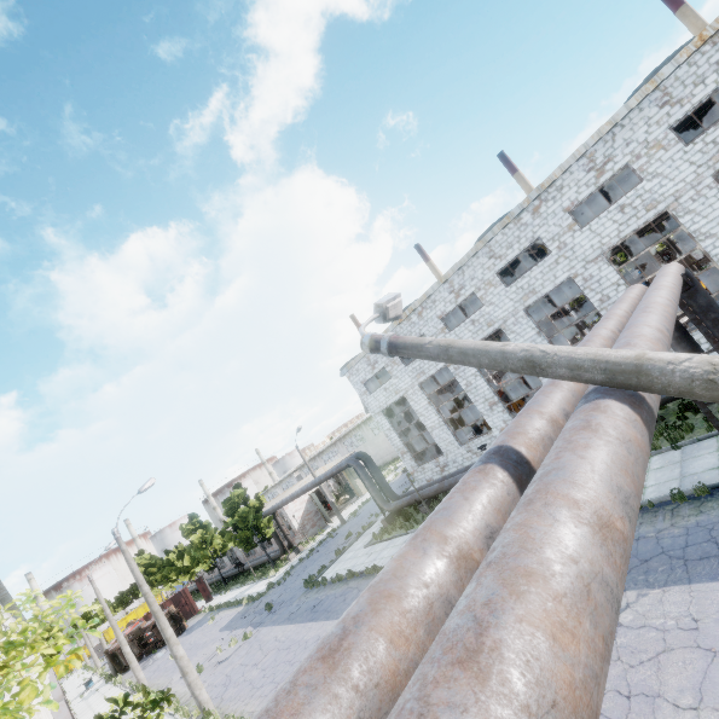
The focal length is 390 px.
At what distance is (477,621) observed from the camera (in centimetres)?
141

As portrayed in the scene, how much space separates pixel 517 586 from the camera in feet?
4.96

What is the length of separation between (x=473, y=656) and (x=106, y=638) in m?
108

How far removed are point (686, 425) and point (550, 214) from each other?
37.0 ft

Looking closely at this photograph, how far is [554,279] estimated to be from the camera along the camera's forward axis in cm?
1953

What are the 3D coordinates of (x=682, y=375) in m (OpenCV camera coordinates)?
(2.36, 0.11, 2.75)

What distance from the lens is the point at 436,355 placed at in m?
4.09

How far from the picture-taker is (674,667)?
6.38m

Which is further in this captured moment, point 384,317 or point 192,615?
point 192,615

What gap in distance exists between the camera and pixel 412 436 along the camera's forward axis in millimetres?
31738

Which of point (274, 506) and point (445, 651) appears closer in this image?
point (445, 651)

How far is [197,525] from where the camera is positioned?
159 ft

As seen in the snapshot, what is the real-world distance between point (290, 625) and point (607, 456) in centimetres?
2336

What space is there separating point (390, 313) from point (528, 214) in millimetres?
16458

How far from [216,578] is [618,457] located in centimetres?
6199

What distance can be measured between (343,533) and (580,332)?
2911cm

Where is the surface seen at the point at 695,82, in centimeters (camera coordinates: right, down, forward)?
(1283, -1054, 1444)

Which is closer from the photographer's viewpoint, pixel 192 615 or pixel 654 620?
pixel 654 620

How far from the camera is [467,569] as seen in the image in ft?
8.03

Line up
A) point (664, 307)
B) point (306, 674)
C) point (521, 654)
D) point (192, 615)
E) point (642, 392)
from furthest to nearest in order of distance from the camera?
point (192, 615), point (664, 307), point (642, 392), point (306, 674), point (521, 654)

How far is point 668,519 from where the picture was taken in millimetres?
9750

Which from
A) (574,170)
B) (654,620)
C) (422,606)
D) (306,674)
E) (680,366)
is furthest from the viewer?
(574,170)

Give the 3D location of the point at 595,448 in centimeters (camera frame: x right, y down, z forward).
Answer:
(147, 56, 235)
